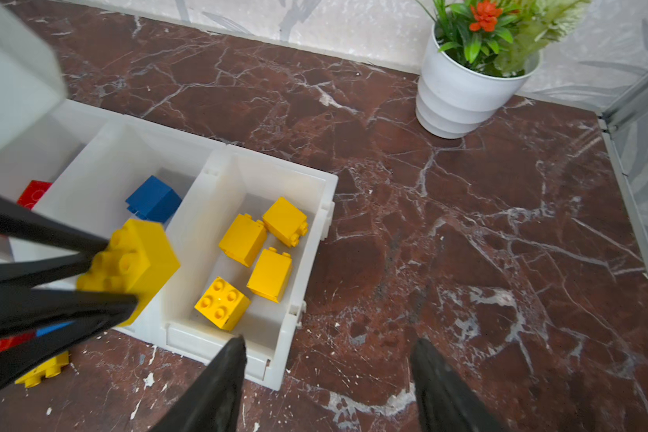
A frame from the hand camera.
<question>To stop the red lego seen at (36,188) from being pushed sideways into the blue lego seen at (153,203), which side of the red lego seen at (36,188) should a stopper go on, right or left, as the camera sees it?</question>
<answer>Right.</answer>
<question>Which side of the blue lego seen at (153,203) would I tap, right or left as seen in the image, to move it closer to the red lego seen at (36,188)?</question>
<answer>Right.</answer>
